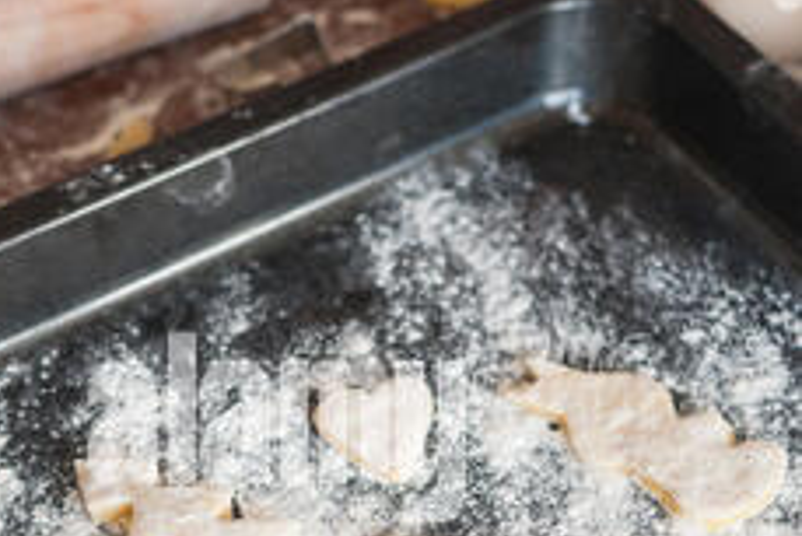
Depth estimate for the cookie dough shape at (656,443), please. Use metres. Somewhere near 0.548 m.
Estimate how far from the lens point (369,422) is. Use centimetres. Estimated at 55.7 cm.
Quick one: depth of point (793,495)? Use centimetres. Estimated at 53.9 cm.
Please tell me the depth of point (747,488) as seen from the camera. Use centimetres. Around 53.6 cm.
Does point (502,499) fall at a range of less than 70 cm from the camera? yes
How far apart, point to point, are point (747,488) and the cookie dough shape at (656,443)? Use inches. approx 0.9 in
